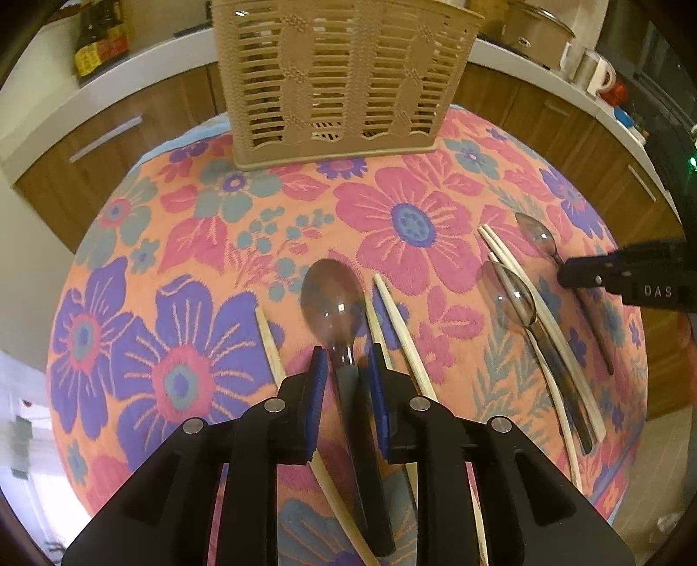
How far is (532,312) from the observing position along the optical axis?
147mm

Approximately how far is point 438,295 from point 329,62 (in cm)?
16.4

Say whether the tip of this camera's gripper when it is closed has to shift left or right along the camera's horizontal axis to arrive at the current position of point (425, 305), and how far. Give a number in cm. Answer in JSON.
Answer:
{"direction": "right", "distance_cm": 4.4}

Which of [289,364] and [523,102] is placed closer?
[289,364]

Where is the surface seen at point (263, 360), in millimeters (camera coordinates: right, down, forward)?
(-42, 36, 126)

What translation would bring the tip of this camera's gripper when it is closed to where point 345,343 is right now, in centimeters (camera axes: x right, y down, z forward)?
(-0.1, -0.8, -0.1)

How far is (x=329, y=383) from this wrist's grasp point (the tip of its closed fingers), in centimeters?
1.6

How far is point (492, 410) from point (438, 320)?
6.2cm

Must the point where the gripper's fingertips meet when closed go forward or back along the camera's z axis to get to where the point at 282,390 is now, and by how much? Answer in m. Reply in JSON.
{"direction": "back", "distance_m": 0.045}

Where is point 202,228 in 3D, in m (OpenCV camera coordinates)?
(-0.098, -0.041, 0.159)

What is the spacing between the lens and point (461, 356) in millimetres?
137

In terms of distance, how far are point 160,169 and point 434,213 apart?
9.53 inches

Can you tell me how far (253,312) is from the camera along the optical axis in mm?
137

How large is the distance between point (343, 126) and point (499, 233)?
14.6 cm

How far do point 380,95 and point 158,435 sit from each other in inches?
10.18

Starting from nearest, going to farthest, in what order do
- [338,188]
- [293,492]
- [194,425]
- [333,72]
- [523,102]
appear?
1. [194,425]
2. [293,492]
3. [333,72]
4. [338,188]
5. [523,102]

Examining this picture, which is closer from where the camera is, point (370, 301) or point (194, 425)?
point (194, 425)

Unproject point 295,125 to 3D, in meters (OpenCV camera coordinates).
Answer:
(-0.038, -0.118, 0.166)

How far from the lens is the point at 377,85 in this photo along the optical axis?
0.150 m

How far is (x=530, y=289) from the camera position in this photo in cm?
16.0

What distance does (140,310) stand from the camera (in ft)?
0.421

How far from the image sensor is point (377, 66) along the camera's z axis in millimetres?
135

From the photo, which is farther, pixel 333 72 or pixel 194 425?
pixel 333 72

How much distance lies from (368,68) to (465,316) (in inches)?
6.87

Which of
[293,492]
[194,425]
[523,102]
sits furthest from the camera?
[523,102]

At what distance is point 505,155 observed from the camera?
0.804ft

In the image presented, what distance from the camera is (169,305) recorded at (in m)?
0.132
